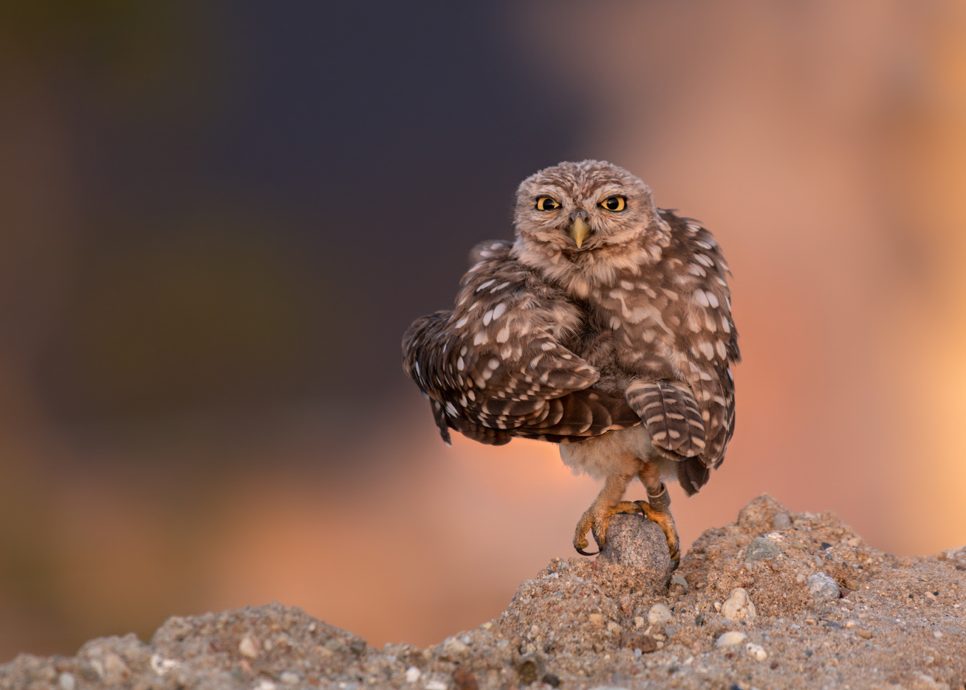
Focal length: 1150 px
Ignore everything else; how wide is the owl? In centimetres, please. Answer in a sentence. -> Width-wise, the owl comes in at 15.1 cm.
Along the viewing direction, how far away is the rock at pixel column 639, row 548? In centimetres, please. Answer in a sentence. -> Looking through the camera, the rock at pixel column 639, row 548 is about 43.5 cm away.
